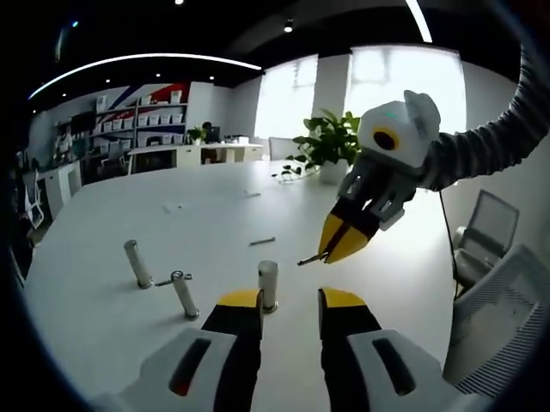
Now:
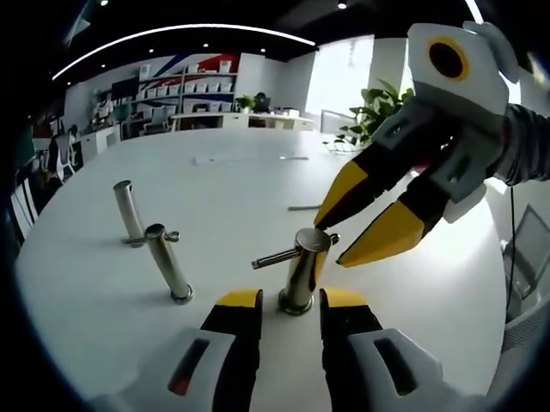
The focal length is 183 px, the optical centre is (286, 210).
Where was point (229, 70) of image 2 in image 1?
[180, 100]
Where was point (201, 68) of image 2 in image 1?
[153, 99]
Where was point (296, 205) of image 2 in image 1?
[255, 240]
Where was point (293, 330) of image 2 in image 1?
[268, 323]
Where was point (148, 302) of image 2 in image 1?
[169, 325]
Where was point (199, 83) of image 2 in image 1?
[152, 115]
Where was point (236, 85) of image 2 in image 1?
[187, 115]
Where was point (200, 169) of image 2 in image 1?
[172, 216]
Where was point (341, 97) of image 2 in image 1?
[287, 120]
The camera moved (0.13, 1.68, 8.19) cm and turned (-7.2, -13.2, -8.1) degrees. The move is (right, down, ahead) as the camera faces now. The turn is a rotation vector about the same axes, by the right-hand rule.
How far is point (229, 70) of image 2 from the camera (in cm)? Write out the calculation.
Same point in image 1: (180, 100)
Lens distortion: too large to triangulate
Depth: about 379.9 cm
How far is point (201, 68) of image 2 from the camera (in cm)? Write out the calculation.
Same point in image 1: (153, 99)
Lens distortion: too large to triangulate
Depth: about 346.5 cm
